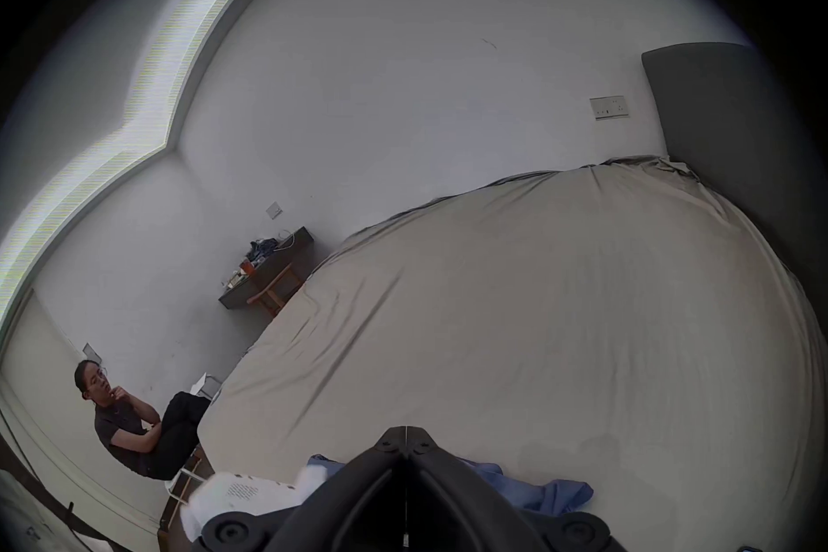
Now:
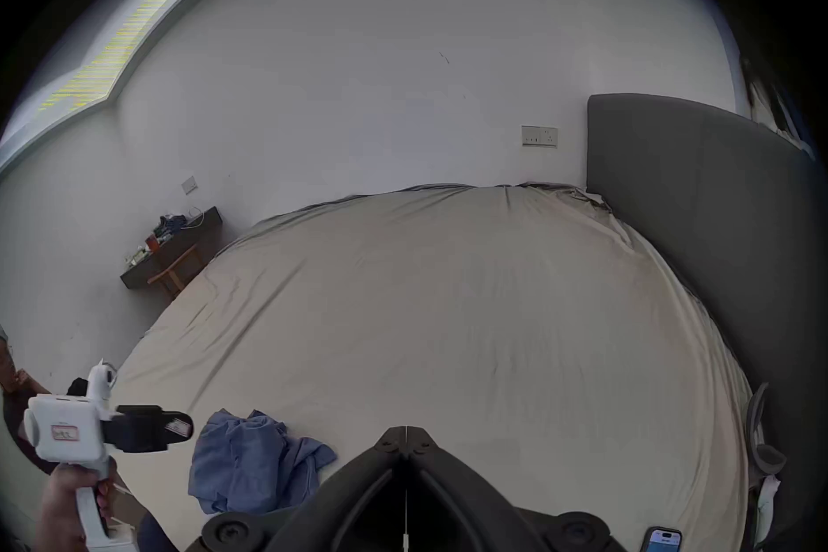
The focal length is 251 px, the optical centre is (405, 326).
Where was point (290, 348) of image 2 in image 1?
[400, 359]
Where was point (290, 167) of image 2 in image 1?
[370, 180]
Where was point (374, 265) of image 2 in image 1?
[476, 267]
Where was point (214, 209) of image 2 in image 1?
[303, 229]
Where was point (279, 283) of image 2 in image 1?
[380, 294]
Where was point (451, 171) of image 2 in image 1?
[532, 158]
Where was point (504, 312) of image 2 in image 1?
[617, 307]
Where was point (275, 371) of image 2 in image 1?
[386, 382]
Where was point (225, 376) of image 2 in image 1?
[335, 387]
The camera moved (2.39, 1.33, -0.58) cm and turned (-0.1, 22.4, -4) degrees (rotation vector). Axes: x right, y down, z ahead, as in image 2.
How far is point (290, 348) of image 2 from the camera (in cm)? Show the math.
Same point in image 1: (400, 359)
Lens distortion: small
With the camera's turn undone = (400, 359) rotated by (0.1, -22.4, 4) degrees = (293, 357)
Disparity in y = 357 − 348 = 9 px, too small to triangulate
Estimated depth ≈ 48.2 cm
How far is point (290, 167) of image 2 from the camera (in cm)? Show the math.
Same point in image 1: (370, 180)
Lens distortion: too large to triangulate
Estimated depth ≈ 111.3 cm
